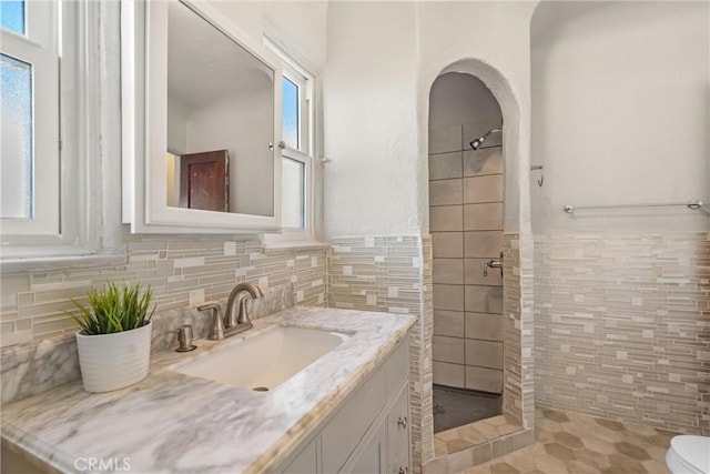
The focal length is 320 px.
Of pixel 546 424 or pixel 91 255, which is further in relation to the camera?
pixel 546 424

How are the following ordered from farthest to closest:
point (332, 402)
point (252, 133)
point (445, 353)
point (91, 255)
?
point (445, 353) > point (252, 133) > point (91, 255) > point (332, 402)

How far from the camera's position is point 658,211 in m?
1.89

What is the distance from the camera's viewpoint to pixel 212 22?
37.5 inches

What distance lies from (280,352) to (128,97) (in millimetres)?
875

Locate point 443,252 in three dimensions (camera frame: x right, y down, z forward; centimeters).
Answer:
(67, 12, 248)

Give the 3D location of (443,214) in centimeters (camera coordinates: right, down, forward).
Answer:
(67, -17, 248)

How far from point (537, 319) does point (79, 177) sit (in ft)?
7.82

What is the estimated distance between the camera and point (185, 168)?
916 millimetres

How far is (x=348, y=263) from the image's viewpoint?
5.67ft

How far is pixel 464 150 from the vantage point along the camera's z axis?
2406 mm

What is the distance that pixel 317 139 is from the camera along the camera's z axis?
1.80m

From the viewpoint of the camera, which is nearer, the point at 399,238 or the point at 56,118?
the point at 56,118

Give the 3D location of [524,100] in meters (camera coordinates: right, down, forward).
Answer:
(0.92, -0.74, 1.76)

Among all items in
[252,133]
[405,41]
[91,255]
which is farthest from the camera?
[405,41]

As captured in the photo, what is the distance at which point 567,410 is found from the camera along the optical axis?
207cm

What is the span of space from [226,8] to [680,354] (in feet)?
9.31

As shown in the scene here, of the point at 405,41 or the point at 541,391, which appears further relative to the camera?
the point at 541,391

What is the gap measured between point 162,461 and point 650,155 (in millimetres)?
2607

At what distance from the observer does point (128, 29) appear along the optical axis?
778mm

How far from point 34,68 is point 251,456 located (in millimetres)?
908

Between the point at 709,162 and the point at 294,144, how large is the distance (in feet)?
7.58

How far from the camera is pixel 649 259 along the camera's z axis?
1896 mm
